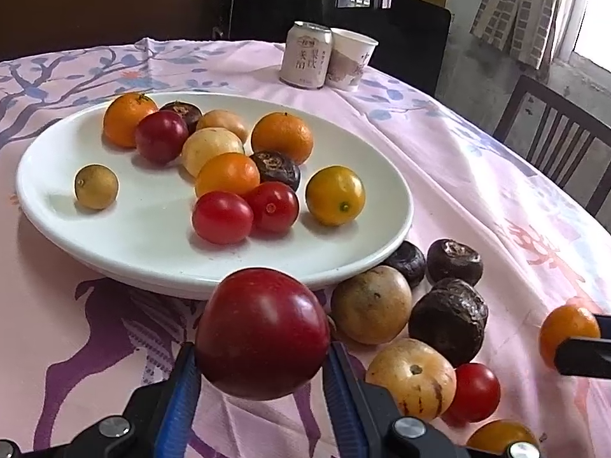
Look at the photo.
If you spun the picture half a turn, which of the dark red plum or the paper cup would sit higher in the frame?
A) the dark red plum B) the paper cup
A
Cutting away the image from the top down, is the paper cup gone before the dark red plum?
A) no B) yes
B
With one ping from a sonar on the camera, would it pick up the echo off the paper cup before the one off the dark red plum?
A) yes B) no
B
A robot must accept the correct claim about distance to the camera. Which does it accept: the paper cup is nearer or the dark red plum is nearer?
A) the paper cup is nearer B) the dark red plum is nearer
B
